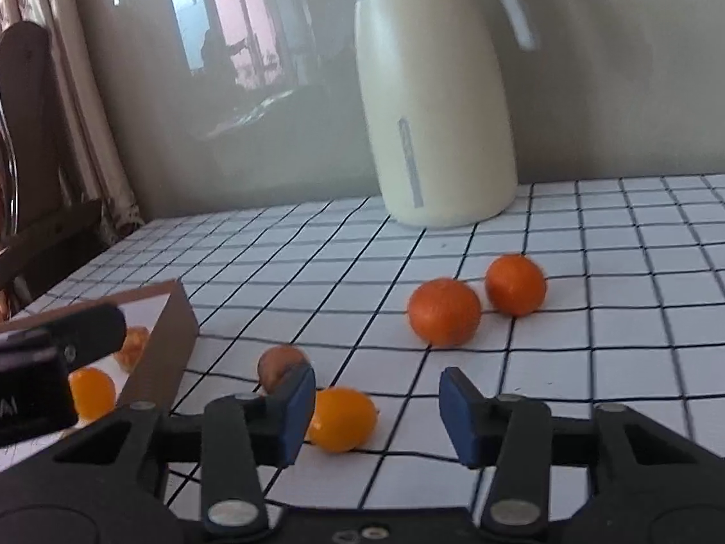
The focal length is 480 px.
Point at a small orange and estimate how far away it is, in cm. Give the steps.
Location: (514, 283)
Edge pixels: (500, 255), (529, 313)
Size in pixels = √((529 - 500)² + (313 - 255)²) = 65 px
Real size ≈ 3.9 cm
Depth = focal length · real size / size in pixels = 480 · 3.9 / 65 = 28.8 cm
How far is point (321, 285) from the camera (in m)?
0.380
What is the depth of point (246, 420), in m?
0.090
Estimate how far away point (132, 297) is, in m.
0.333
